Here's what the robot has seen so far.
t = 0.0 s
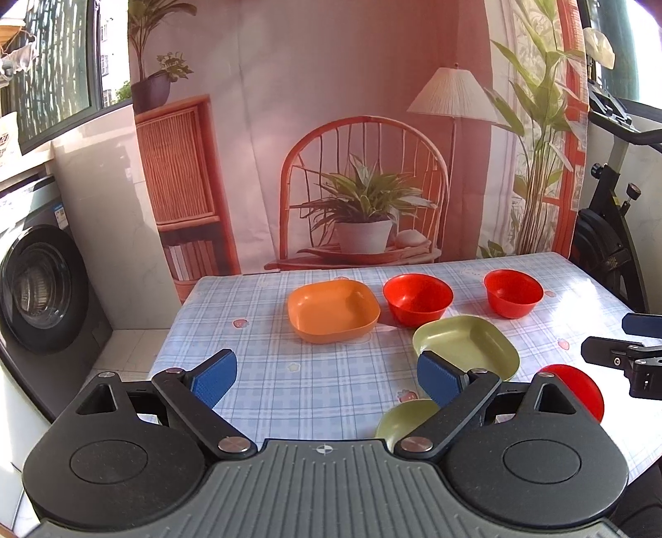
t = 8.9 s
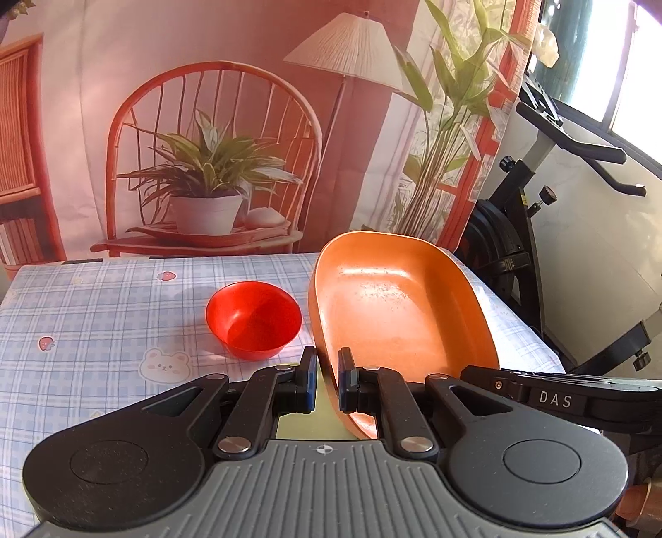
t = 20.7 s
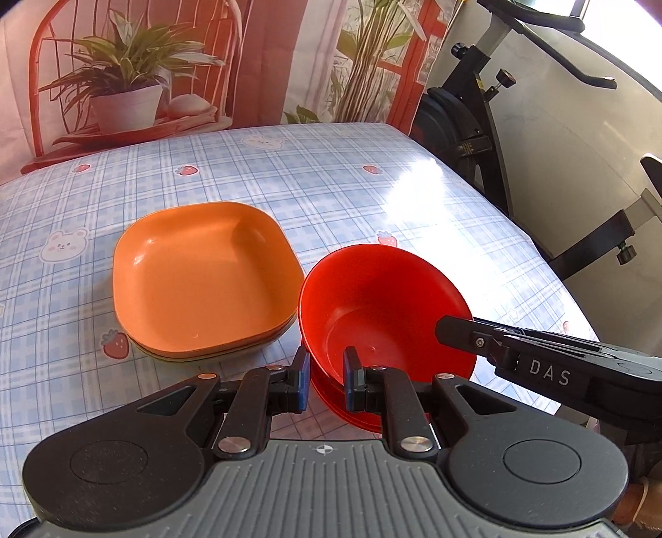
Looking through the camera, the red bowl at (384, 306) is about 22.4 cm away.
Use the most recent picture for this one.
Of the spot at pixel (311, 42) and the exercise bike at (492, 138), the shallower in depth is the spot at pixel (311, 42).
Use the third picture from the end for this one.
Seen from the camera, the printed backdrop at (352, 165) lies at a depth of 66.2 cm.
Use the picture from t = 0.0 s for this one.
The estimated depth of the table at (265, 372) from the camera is 42.7 cm.
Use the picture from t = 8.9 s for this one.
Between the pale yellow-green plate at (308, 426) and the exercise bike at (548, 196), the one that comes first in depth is the pale yellow-green plate.
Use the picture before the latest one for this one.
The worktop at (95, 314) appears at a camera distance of 35.2 cm.
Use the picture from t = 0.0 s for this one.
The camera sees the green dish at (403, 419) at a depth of 31.6 cm.
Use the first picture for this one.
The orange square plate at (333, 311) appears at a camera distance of 54.2 cm.
